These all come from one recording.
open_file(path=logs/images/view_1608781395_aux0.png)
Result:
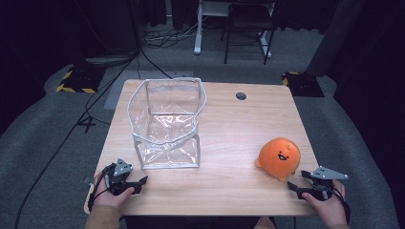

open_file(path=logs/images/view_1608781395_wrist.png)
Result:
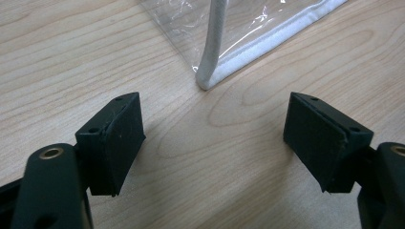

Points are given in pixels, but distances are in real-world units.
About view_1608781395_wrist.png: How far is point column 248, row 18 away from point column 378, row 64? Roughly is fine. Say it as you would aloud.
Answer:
eight centimetres
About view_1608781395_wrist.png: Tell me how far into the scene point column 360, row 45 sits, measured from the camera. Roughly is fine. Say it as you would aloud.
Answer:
thirteen centimetres
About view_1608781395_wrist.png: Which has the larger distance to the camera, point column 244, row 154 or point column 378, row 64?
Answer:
point column 378, row 64
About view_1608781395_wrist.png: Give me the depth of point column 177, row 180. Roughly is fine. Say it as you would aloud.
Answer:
nine centimetres
